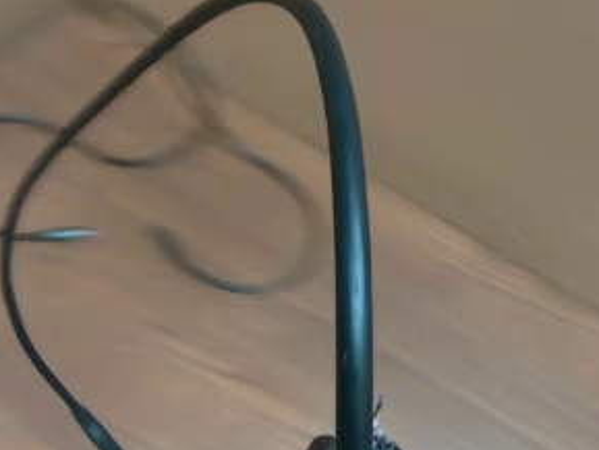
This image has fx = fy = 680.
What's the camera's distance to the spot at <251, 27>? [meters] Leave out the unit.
0.657

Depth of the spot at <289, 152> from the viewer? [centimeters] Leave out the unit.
69.8

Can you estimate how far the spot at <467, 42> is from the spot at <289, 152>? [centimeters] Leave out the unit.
22.6

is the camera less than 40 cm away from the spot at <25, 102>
no

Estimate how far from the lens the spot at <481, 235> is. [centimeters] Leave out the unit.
66.4

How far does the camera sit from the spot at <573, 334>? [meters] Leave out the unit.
0.624

